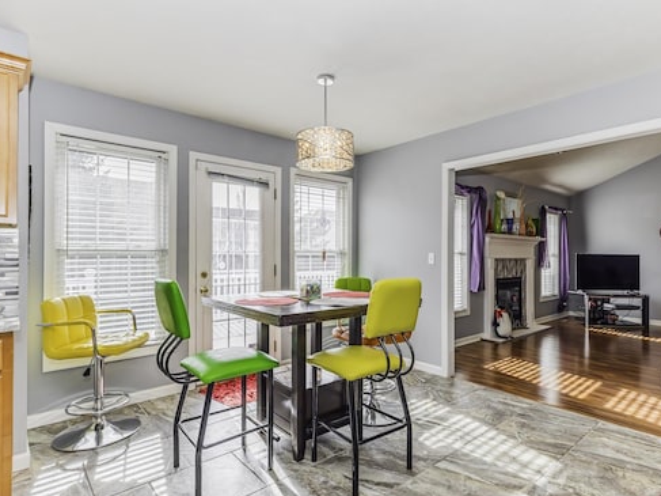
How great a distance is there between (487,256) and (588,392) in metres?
2.43

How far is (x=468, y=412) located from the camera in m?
3.02

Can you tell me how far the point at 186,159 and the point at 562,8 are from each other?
9.86 ft

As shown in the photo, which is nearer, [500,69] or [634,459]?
[634,459]

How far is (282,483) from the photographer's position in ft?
6.97

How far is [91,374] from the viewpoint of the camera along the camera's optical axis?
3125 mm

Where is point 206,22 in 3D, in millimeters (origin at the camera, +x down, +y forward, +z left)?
(-1231, 2259, 669)

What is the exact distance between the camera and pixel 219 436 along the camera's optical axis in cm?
270

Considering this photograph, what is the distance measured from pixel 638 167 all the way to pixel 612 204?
0.75 metres

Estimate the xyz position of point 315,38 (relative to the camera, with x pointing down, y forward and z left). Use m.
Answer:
(-1.23, 2.38, 0.08)

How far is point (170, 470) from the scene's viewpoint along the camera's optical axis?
2.29 meters

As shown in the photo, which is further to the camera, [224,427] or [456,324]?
[456,324]

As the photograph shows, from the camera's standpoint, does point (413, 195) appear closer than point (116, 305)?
No

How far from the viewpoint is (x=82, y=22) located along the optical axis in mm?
2297

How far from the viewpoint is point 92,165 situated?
10.6 feet

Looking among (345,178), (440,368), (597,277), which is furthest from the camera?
(597,277)

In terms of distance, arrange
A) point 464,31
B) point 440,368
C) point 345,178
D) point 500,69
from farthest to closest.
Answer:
point 345,178 > point 440,368 > point 500,69 > point 464,31

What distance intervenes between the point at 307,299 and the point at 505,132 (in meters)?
2.37

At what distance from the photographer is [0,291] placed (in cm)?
234

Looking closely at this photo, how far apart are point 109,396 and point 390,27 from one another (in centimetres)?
323

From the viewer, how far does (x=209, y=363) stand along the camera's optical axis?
2159 mm

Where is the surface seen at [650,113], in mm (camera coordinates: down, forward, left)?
(-925, 2649, -2208)

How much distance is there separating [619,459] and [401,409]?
1425mm
